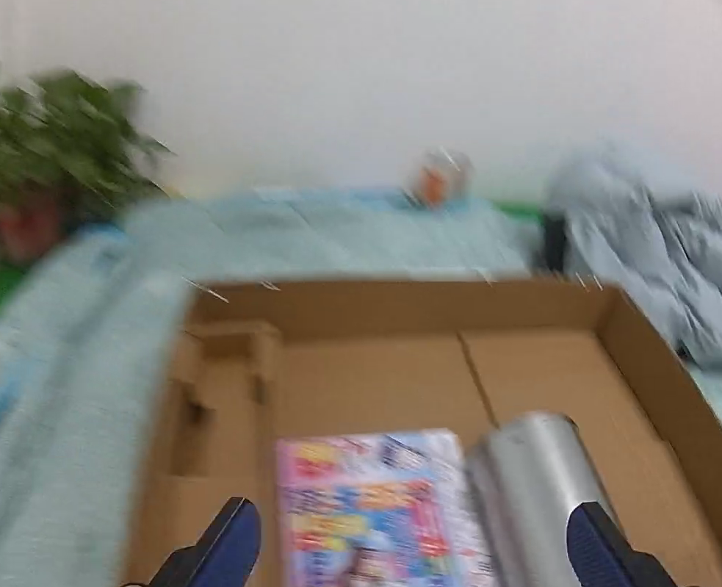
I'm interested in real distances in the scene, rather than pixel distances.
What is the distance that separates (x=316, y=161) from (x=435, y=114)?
24.2cm

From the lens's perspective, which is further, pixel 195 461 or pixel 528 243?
pixel 528 243

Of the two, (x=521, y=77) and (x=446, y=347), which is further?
(x=521, y=77)

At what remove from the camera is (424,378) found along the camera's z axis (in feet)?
1.34

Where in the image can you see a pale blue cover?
[4, 385]

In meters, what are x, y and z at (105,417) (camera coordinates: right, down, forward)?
(-0.234, 0.099, 0.351)

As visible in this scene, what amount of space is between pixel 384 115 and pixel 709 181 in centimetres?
85.4

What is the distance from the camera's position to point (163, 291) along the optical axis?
53.8 centimetres

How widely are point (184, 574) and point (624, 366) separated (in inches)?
18.33

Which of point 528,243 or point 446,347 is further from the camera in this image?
point 528,243

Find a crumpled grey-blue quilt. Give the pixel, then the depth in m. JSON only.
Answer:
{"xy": [687, 267], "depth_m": 0.451}

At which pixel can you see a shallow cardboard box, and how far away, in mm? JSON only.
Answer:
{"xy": [651, 355], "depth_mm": 377}

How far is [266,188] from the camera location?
2.801ft

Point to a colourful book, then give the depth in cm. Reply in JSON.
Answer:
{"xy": [386, 561], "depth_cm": 22.6}

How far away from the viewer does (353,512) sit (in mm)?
253

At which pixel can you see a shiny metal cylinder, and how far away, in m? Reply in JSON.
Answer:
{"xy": [533, 517], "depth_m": 0.217}

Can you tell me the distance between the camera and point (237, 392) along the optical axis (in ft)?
1.09

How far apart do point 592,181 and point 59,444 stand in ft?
2.19

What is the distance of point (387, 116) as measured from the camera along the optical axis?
821 mm

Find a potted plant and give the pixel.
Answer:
(41, 157)

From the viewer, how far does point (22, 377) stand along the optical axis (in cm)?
35.9

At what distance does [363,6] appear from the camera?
0.71 meters

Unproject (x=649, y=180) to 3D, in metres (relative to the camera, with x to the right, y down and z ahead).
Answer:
(0.346, -0.157, 0.467)
